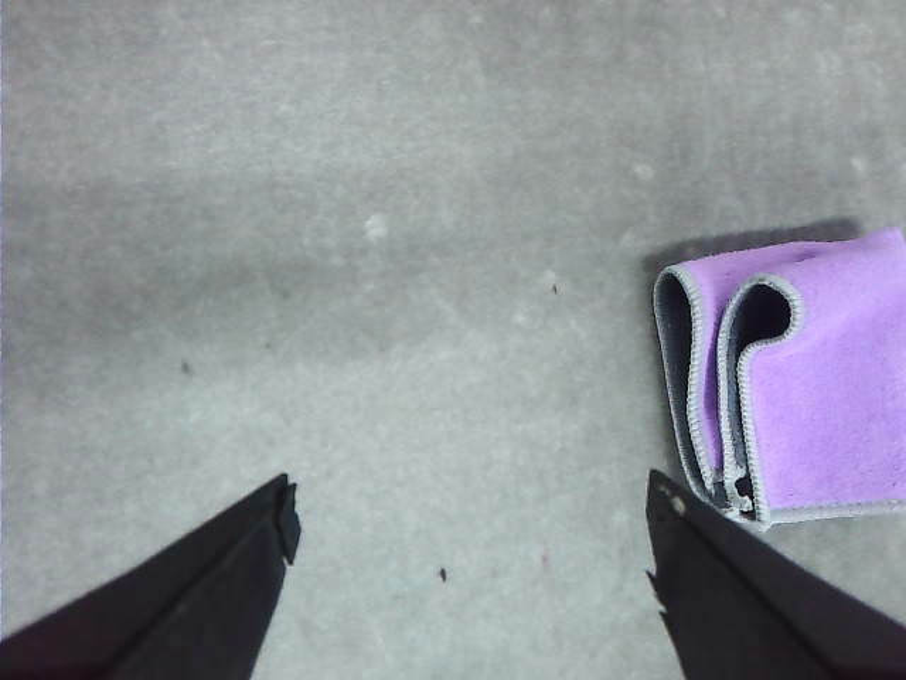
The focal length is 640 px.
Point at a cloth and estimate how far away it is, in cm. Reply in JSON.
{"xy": [784, 336], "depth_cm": 25.7}
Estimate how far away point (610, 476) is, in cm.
28.2
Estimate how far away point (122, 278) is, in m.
0.225
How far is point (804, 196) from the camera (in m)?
0.323
